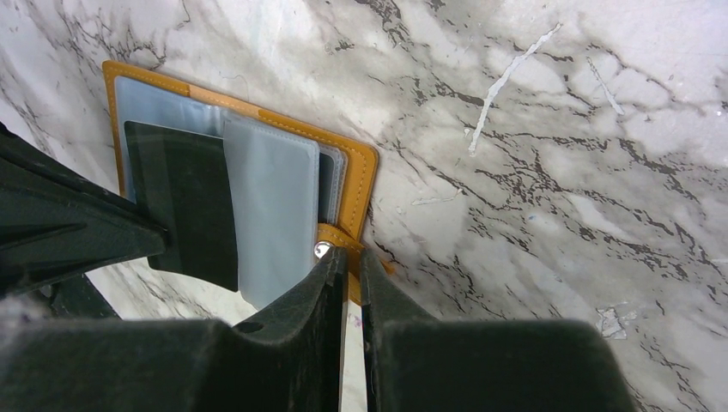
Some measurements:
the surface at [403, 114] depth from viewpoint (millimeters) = 132
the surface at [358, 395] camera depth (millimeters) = 189
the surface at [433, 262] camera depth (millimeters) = 144
